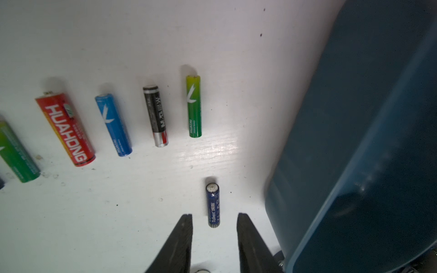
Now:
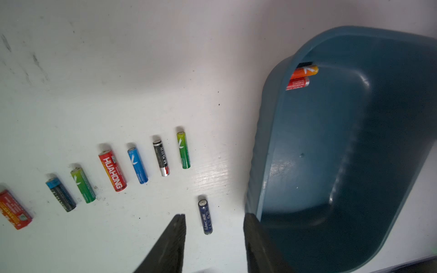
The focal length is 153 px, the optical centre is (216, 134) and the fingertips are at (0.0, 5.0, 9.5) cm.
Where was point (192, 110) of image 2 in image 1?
[215, 40]
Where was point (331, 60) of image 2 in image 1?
out of view
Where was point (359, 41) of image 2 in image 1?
out of view
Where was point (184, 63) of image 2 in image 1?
out of view
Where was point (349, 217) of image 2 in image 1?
[386, 211]
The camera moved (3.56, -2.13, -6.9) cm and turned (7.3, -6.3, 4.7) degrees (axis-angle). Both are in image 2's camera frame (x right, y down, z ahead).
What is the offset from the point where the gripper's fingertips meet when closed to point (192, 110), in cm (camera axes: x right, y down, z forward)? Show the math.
In image 1: (215, 40)
Lens distortion: small
Without the rotation = (215, 40) rotated by (-7.3, 6.3, -4.7) degrees = (225, 65)
Disparity in y = 65 - 110 = -45 px
Pixels from centre = 65 - 134 = -69 px
Depth = (focal length × move down - pixels from centre × move ahead) / disparity = (153 × (-2.13) - (-69) × (-6.9)) / (-45) = (-325.89 - 476.1) / (-45) = -801.99 / (-45) = 17.8 cm
Right of the camera ≈ -2.9 cm
Down from the camera ≈ -2.6 cm
Offset = (right, down, depth) - fingertips = (-2.9, -2.6, 17.8) - (0.0, 5.0, 9.5) = (-2.9, -7.6, 8.3) cm
Between the fingers? no
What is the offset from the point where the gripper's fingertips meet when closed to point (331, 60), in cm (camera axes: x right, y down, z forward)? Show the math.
In image 1: out of view, so can't triangulate
Depth ≈ 17.1 cm
Right of the camera ≈ 12.9 cm
Down from the camera ≈ -7.8 cm
Offset = (right, down, depth) - fingertips = (12.9, -7.8, 17.1) - (0.0, 5.0, 9.5) = (12.9, -12.8, 7.6) cm
Between the fingers? no
